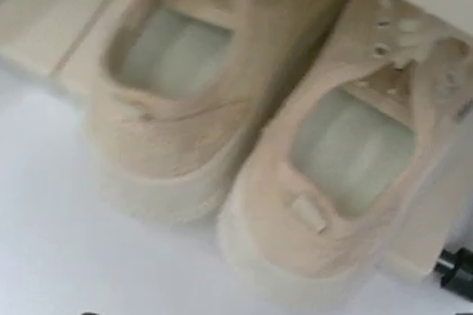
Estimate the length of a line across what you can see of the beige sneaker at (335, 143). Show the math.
Real span ≈ 6.6 cm
Opposite edges: (281, 108), (413, 194)
Span in the image = √((413 - 281)² + (194 - 108)²) = 158 px
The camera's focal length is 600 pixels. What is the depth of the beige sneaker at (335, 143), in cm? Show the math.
Distance = focal length × real span / span in the image = 600 × 6.6 / 158 = 25.1 cm
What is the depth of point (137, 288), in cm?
32.6
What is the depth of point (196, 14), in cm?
27.5
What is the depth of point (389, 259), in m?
0.317
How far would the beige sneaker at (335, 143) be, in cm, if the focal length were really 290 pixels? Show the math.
Distance = focal length × real span / span in the image = 290 × 6.6 / 158 = 12.1 cm
